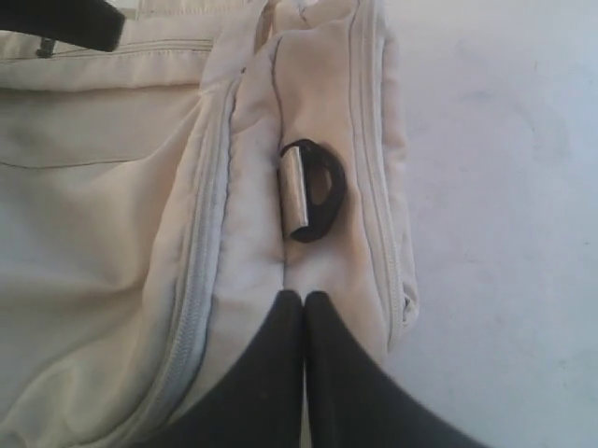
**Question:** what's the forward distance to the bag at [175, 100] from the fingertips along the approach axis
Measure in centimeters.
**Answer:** That'd be 24.8cm.

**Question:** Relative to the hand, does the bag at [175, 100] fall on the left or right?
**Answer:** Left, I think.

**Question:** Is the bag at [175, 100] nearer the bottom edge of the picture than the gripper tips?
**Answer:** No.

